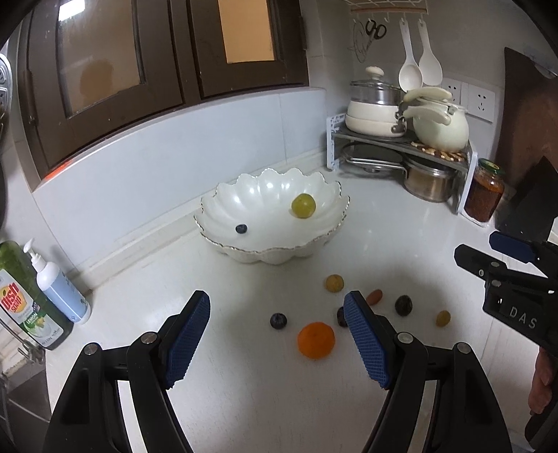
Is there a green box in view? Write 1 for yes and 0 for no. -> 0
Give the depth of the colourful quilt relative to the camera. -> There isn't a colourful quilt in this view.
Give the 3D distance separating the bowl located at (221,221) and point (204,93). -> 304 mm
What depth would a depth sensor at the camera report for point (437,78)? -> 350 mm
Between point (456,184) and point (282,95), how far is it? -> 519 mm
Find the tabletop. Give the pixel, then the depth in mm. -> (242,405), 189 mm
